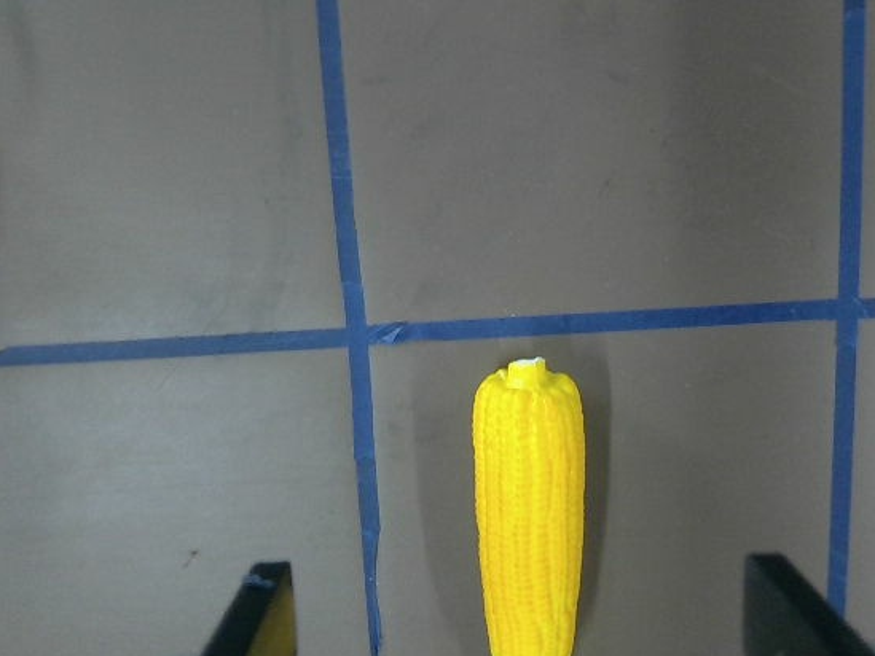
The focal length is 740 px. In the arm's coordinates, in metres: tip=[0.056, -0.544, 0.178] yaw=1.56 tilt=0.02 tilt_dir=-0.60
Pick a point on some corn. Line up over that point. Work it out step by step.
Corn: at (528, 413)
Spot straight below the gripper: (494, 392)
Error right in the picture ≈ 0.014 m
Error up in the picture ≈ -0.007 m
Picture right, in the arm's axes = (cos(yaw), sin(yaw)) = (cos(1.56), sin(1.56)) = (0.011, 1.000)
Picture up, in the arm's axes = (-sin(yaw), cos(yaw)) = (-1.000, 0.011)
Move = error right × picture right + error up × picture up = 0.014 × (0.011, 1.000) + (-0.007) × (-1.000, 0.011) = (0.007, 0.014) m
New position = tip + move = (0.056, -0.544) + (0.007, 0.014) = (0.063, -0.530) m
Length of the move = √(0.007² + 0.014²) = 0.016 m
Lined up before moving (within 0.02 m)? 0.016 < 0.02, so yes
